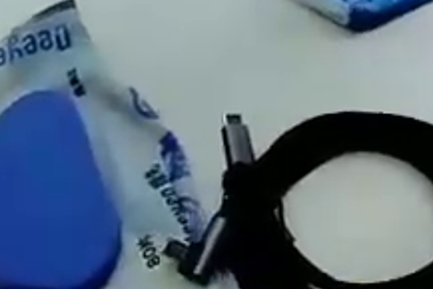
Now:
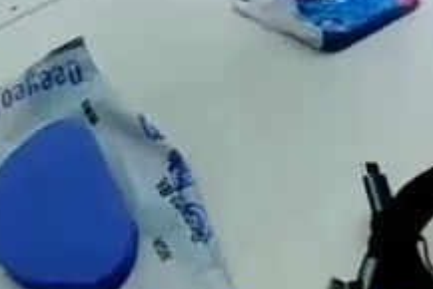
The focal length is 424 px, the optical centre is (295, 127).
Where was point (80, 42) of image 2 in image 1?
[71, 4]
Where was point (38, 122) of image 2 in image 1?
[18, 92]
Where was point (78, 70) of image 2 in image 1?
[67, 35]
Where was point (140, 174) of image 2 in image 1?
[129, 159]
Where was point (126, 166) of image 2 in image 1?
[113, 148]
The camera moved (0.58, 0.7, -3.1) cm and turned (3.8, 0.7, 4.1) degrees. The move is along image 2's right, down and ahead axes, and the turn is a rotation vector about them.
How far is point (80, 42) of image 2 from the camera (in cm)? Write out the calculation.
In image 1: (71, 4)
Lens distortion: too large to triangulate
Estimated depth ≈ 25.2 cm
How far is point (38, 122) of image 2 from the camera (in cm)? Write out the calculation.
In image 1: (18, 92)
Lens distortion: too large to triangulate
Estimated depth ≈ 21.5 cm
